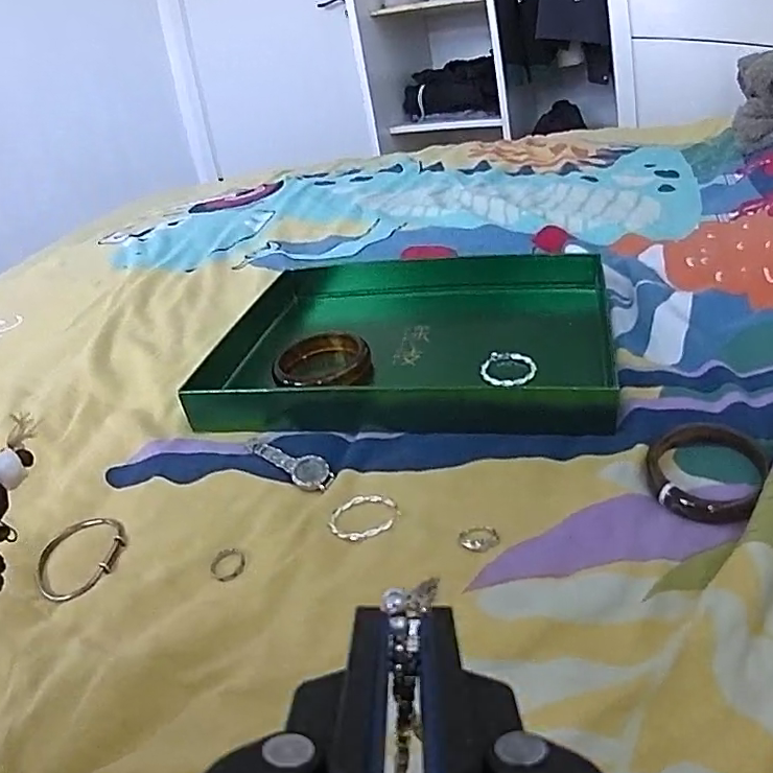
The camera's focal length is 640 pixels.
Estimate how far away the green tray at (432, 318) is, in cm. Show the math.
Physical size: about 31.2 cm
Edges: (217, 344), (611, 344)
Size in pixels = 611 - 217 = 394 px
Distance from the camera = focal length * physical size / size in pixels = 640 * 31.2 / 394 = 50.7 cm
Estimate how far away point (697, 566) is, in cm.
27.6
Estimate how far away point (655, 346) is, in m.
0.435
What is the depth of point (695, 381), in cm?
39.1
